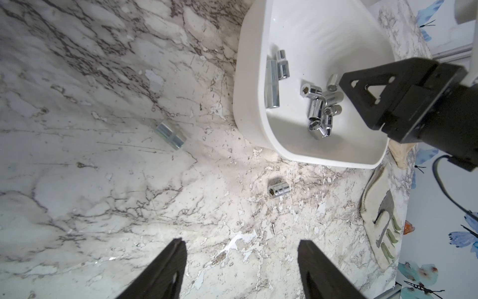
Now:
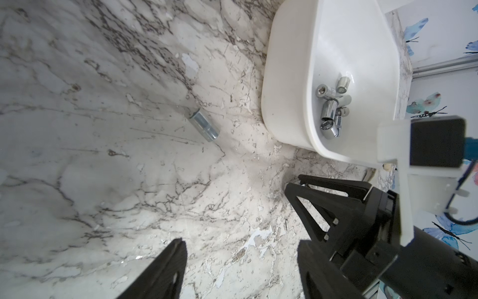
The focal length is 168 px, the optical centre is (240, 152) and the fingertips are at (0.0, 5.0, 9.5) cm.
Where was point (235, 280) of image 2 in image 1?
[216, 283]
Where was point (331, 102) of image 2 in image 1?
[318, 101]
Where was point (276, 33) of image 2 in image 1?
[242, 39]
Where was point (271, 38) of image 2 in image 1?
[239, 44]
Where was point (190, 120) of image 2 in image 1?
[155, 131]
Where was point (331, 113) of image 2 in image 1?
[319, 113]
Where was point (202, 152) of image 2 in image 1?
[172, 160]
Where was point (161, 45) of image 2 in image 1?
[123, 65]
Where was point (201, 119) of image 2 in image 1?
[164, 130]
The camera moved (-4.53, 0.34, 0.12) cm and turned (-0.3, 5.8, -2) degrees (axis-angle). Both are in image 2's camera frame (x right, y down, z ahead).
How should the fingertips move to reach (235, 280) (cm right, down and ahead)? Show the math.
Same point in image 1: (216, 283)
Lens distortion: small
Without the rotation = (216, 283) rotated by (0.3, -5.8, 2) degrees = (194, 283)
Parallax in x = 194 - 235 = -41 px
Pixels from centre = 194 - 240 = -46 px
Depth = (focal length * move right - pixels from centre * move ahead) / parallax = (168 * (-4.53) - (-46) * 0.12) / (-41) = (-761.04 - (-5.52)) / (-41) = -755.52 / (-41) = 18.4 cm
Right of the camera ≈ -0.6 cm
Down from the camera ≈ 13.2 cm
From the fingertips = (right, down, depth) - fingertips = (-0.6, 13.2, 18.4) - (0.0, 5.0, 9.5) = (-0.6, 8.2, 8.9) cm
Would closing now pinch that exact spot? no
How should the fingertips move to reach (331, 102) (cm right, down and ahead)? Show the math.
Same point in image 1: (318, 101)
Lens distortion: small
Without the rotation = (318, 101) rotated by (0.3, -5.8, 2) degrees = (300, 104)
Parallax in x = 300 - 331 = -31 px
Pixels from centre = 300 - 240 = 60 px
Depth = (focal length * move right - pixels from centre * move ahead) / parallax = (168 * (-4.53) - 60 * 0.12) / (-31) = (-761.04 - 7.2) / (-31) = -768.24 / (-31) = 24.8 cm
Right of the camera ≈ 13.4 cm
Down from the camera ≈ -6.9 cm
From the fingertips = (right, down, depth) - fingertips = (13.4, -6.9, 24.8) - (0.0, 5.0, 9.5) = (13.4, -11.9, 15.3) cm
Would closing now pinch that exact spot? no
